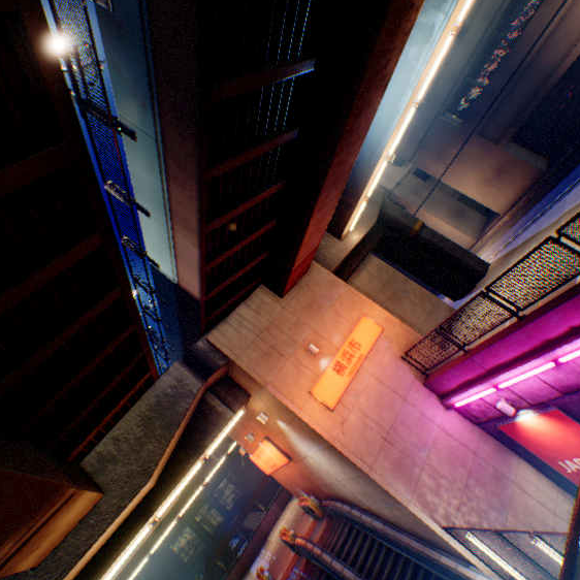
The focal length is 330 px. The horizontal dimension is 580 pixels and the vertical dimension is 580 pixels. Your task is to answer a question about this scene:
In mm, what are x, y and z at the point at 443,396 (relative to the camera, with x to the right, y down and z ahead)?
(6058, 4214, 13599)

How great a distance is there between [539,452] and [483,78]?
958 inches

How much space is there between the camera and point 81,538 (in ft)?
30.8

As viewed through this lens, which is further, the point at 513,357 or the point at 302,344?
the point at 302,344

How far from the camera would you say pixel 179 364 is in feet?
41.3

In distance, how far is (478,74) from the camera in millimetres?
23623

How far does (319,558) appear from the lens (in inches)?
527

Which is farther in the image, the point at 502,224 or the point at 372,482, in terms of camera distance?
the point at 502,224

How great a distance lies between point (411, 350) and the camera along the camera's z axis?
14705 millimetres

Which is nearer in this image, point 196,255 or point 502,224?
point 196,255

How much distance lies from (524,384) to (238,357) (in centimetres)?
955

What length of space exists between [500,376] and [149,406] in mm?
11699

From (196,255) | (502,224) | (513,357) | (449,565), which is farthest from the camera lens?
(502,224)

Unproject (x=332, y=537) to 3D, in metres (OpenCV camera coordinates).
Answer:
(1.82, 10.73, 14.98)

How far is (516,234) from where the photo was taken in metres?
20.2

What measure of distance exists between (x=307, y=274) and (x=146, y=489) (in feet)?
33.9

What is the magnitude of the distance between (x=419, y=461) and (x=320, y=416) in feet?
12.5

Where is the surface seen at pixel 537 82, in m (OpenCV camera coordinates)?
(16.07, -13.61, 21.61)

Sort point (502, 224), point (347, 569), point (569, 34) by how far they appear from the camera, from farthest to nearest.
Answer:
point (502, 224)
point (569, 34)
point (347, 569)

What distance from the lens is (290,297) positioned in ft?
48.7

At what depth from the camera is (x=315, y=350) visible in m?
13.2

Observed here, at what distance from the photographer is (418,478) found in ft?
39.1

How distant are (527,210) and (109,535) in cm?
2771
